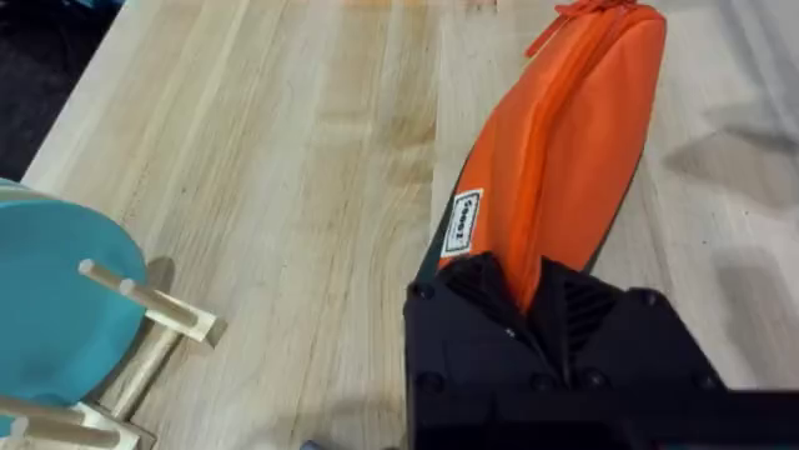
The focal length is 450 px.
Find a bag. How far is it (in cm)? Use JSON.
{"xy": [547, 173], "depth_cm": 19.6}
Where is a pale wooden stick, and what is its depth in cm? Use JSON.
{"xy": [29, 426], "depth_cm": 18.3}
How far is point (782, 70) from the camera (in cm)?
31.6
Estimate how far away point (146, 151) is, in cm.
34.6
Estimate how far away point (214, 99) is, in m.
0.37
